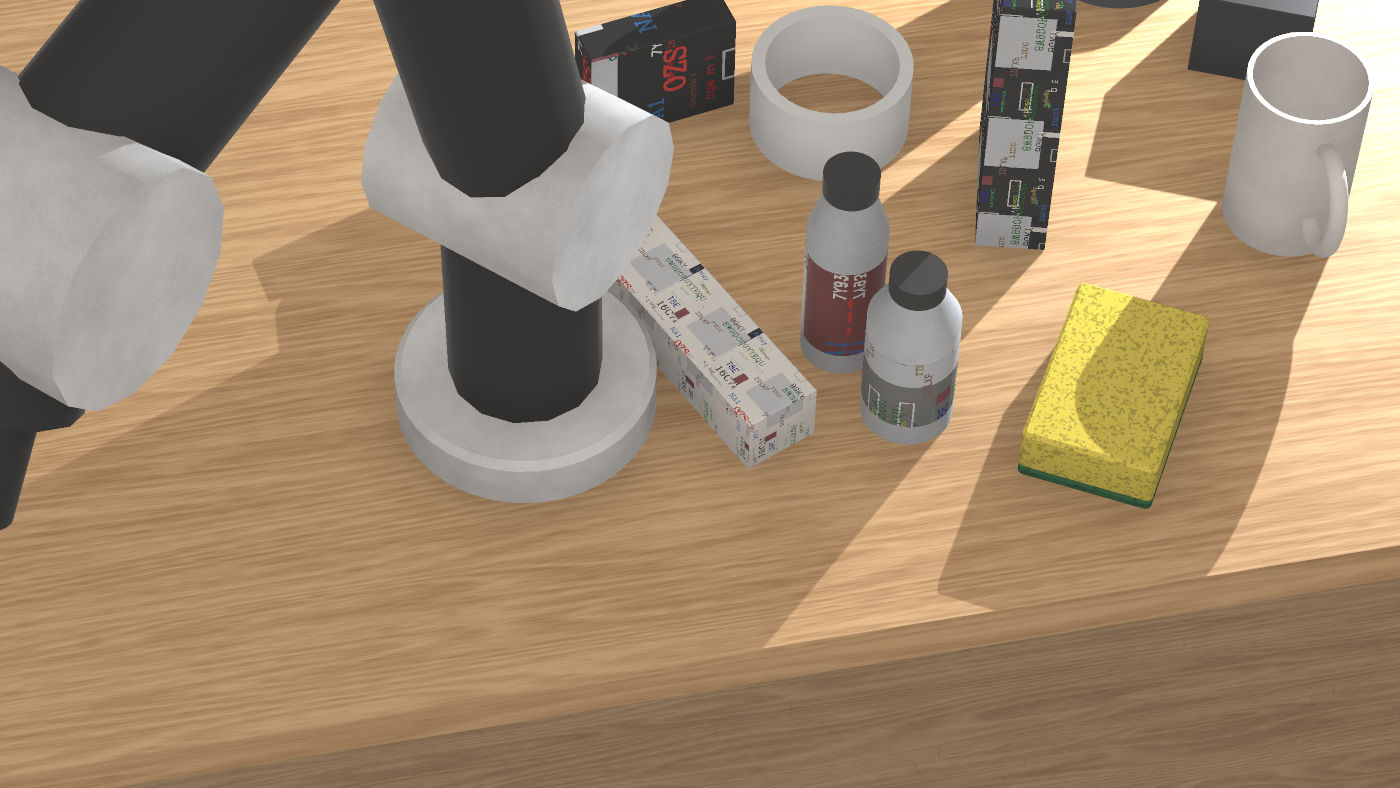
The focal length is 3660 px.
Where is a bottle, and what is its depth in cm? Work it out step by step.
Pixel: (843, 262)
Opposite edges: (805, 259), (886, 265)
Apparent size = sqrt((886 - 805)^2 + (265 - 259)^2) = 81 px
True size: about 4.3 cm
Distance from the camera = focal length * true size / apparent size = 3660 * 4.3 / 81 = 194.3 cm
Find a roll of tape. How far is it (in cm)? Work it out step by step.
Pixel: (829, 52)
Opposite edges: (750, 86), (910, 100)
Apparent size = sqrt((910 - 750)^2 + (100 - 86)^2) = 161 px
True size: about 9.0 cm
Distance from the camera = focal length * true size / apparent size = 3660 * 9.0 / 161 = 204.6 cm
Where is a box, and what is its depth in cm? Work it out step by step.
Pixel: (716, 351)
Opposite edges: (671, 381), (746, 313)
Apparent size = sqrt((746 - 671)^2 + (381 - 313)^2) = 101 px
True size: about 5.5 cm
Distance from the camera = focal length * true size / apparent size = 3660 * 5.5 / 101 = 199.3 cm
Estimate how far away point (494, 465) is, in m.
1.90
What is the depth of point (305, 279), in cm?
202.0
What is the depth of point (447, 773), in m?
2.61
